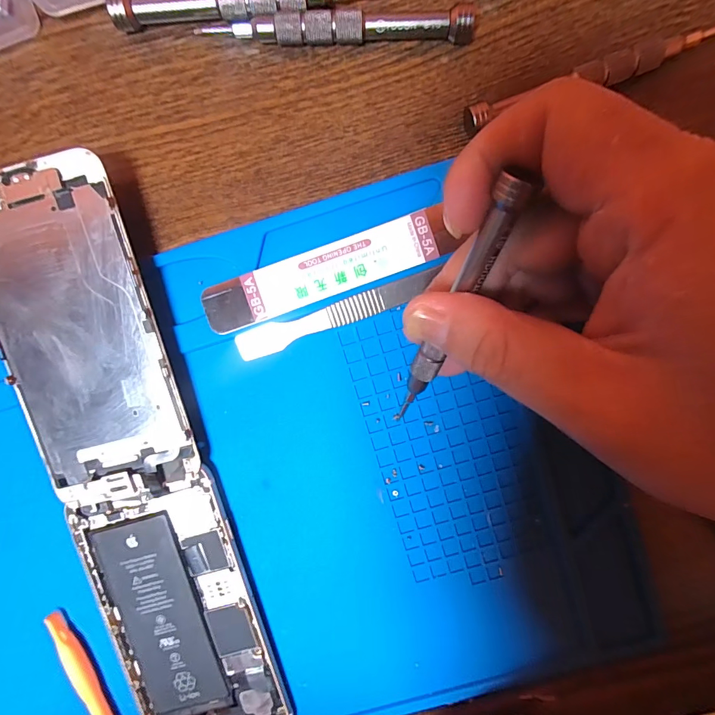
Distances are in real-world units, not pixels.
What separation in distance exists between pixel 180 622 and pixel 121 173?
19.6 centimetres

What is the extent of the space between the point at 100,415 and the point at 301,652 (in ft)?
0.458

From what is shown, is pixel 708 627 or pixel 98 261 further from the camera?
pixel 708 627

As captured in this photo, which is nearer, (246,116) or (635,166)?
(635,166)

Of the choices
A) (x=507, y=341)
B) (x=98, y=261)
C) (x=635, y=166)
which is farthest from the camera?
(x=98, y=261)

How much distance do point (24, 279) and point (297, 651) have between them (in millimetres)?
198

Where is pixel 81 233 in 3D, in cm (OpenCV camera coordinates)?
(-10.5, -4.7, 15.1)

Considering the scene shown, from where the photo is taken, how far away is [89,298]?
155 mm

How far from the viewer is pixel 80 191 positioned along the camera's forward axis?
15.0 centimetres

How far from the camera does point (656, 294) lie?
0.084 m

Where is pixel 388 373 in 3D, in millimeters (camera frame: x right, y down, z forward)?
(13, 7, 170)

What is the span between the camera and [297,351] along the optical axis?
17.0cm

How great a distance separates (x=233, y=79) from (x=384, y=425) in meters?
0.154

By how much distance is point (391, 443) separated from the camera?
0.567ft

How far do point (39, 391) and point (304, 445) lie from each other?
110 mm

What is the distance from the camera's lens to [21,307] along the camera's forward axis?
0.513 feet

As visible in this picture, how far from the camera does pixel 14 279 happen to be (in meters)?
0.156

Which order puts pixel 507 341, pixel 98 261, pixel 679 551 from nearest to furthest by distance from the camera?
pixel 507 341 < pixel 98 261 < pixel 679 551

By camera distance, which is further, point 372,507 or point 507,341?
point 372,507

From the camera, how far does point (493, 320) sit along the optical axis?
0.111m

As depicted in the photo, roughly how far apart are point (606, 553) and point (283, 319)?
0.564 ft

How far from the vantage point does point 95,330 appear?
0.517ft

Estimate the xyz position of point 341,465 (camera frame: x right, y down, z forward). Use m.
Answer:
(-0.007, 0.047, 0.175)
